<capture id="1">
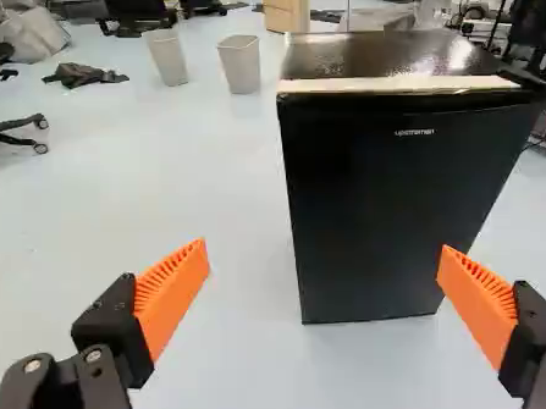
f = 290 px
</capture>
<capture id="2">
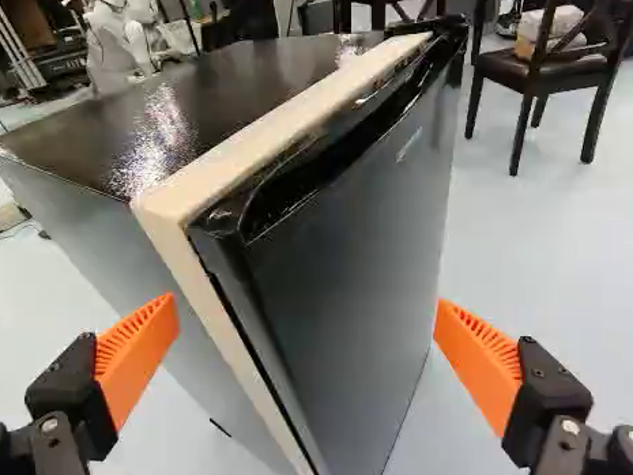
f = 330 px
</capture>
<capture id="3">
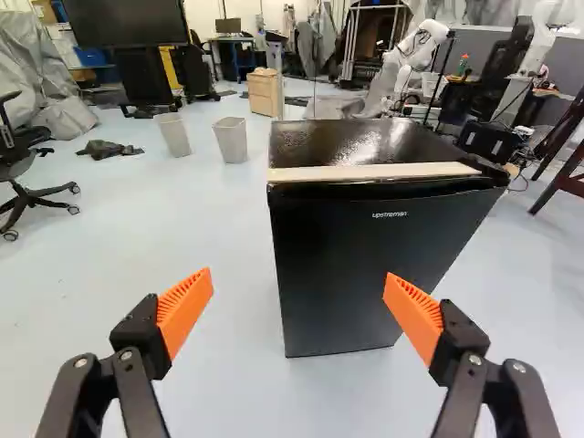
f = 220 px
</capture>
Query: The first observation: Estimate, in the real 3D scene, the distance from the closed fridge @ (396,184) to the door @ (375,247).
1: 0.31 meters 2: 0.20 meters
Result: 2
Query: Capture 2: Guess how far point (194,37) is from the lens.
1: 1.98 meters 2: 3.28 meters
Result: 1
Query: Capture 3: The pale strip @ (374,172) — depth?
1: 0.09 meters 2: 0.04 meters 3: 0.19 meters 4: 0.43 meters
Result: 4
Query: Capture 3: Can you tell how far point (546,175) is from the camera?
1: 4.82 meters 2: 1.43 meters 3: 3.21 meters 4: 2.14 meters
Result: 4
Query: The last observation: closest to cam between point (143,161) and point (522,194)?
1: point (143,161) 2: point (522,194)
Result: 2
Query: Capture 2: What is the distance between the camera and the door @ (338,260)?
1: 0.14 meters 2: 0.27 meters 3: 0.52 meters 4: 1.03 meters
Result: 2
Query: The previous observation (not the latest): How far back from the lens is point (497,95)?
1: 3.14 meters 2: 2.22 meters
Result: 2
